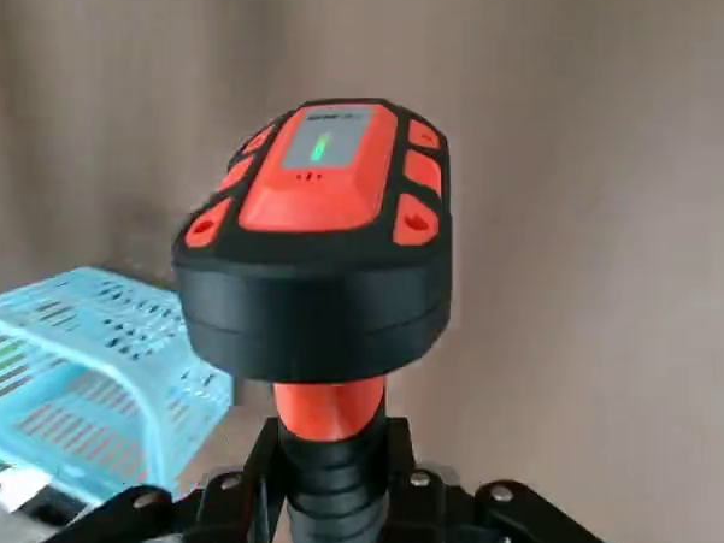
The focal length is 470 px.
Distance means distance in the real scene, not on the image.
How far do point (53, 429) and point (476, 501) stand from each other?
0.686 meters

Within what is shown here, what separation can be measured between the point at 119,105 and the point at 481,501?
575mm

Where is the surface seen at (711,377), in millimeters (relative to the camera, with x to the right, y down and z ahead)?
(322, 98, 424)

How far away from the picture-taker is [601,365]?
0.456m

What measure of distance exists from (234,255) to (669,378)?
1.565ft

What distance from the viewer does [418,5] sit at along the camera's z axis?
1.269 ft

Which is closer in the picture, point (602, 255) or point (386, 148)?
point (386, 148)

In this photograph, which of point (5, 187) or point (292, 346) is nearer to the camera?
point (292, 346)

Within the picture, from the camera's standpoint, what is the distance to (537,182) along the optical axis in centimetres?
41.0

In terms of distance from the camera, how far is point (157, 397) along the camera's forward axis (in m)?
0.437

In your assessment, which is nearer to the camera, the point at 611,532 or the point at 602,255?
the point at 602,255

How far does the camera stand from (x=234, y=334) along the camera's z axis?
0.102 meters

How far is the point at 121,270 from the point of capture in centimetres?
63.2

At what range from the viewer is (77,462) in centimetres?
57.7

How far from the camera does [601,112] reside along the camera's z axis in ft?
1.217

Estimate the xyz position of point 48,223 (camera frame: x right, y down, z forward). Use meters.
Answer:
(-0.433, -0.067, 0.643)

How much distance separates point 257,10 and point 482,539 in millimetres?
469

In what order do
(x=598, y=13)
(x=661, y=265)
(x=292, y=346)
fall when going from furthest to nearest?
(x=661, y=265) > (x=598, y=13) > (x=292, y=346)

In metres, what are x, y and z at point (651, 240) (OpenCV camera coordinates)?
(0.248, -0.027, 0.396)

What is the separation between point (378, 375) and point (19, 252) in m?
0.775

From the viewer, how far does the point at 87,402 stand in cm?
65.5

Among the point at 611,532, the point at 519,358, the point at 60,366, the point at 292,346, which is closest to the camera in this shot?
the point at 292,346

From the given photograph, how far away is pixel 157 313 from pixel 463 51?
16.67 inches
